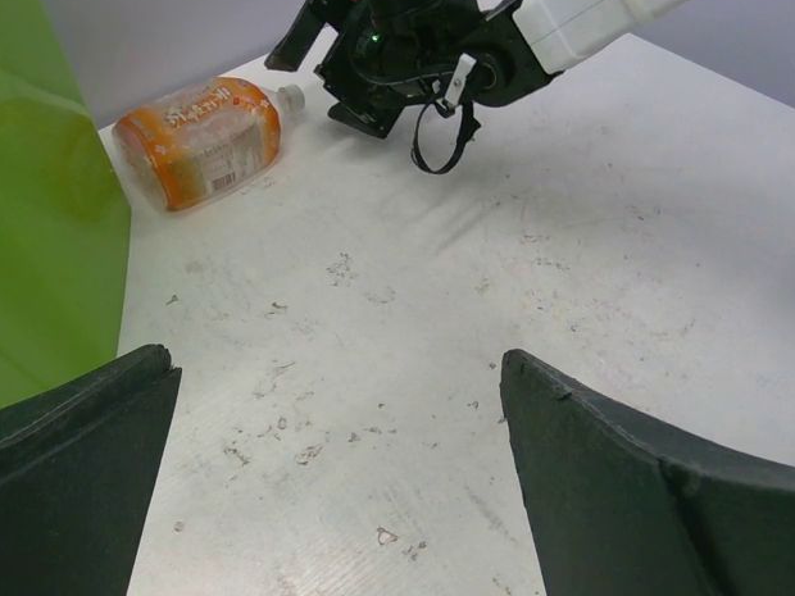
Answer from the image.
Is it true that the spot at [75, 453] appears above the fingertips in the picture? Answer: No.
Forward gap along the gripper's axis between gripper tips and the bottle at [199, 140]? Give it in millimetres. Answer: 365 mm.
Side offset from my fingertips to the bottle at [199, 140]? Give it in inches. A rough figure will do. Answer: Left by 6 in.
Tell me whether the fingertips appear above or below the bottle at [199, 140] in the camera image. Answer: Below.
